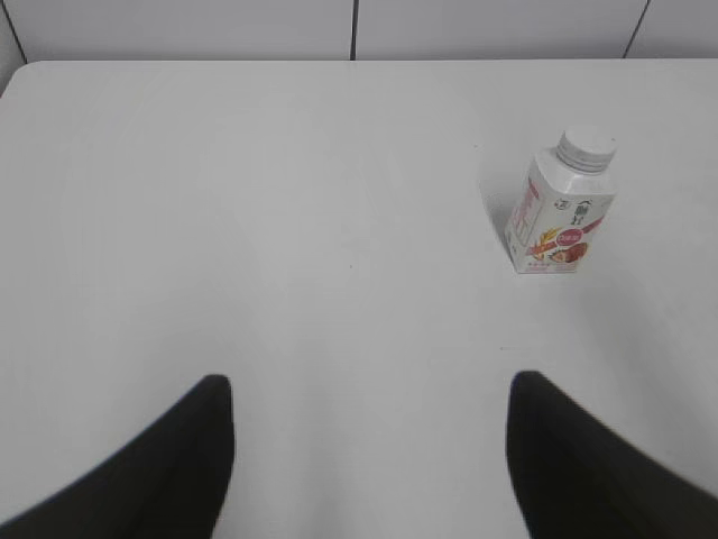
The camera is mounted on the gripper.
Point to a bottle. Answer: <560, 213>
